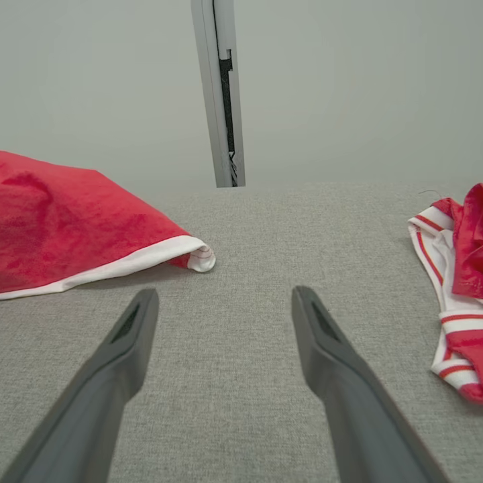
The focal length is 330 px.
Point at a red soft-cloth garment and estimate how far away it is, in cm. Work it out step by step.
Pixel: (31, 229)
Opposite edges: (51, 292), (67, 167)
Size in the image = √((67 - 51)² + (292 - 167)²) = 126 px
True size ≈ 9.9 cm
Distance from the camera = focal length · true size / size in the image = 330 · 9.9 / 126 = 25.9 cm
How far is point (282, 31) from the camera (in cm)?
56.0
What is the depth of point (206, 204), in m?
0.380
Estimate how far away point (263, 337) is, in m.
0.205
